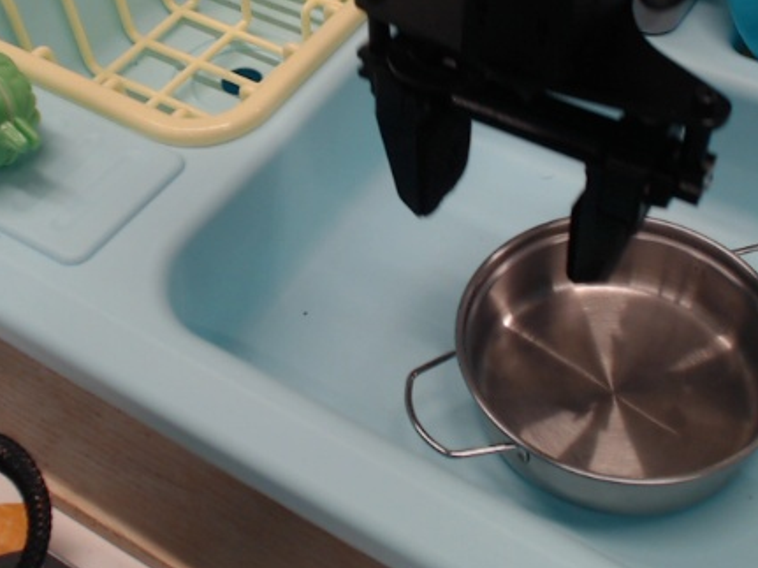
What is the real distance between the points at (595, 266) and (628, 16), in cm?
6.6
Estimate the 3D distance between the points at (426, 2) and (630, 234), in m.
0.080
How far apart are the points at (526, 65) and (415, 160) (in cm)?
5.3
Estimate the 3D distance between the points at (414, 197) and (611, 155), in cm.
6.8
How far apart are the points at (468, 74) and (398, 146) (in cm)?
2.9
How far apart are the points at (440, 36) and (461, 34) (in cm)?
0.5
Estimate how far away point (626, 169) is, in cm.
25.7
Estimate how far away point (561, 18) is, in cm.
24.3
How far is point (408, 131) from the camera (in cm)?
29.1
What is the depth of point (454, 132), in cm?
31.3
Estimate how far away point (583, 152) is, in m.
0.274
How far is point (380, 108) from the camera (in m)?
0.291
